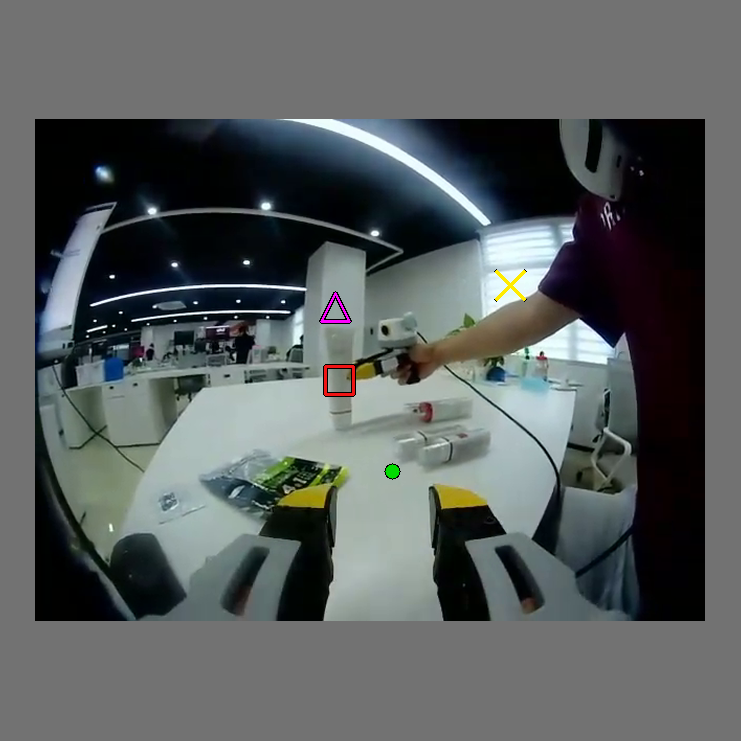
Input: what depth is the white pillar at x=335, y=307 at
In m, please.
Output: 2.87 m
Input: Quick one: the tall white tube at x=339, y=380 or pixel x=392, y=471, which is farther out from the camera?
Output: the tall white tube at x=339, y=380
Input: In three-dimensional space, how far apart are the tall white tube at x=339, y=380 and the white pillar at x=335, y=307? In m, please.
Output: 2.74 m
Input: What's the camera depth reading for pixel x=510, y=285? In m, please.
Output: 2.02 m
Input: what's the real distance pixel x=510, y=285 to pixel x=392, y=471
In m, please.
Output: 2.61 m
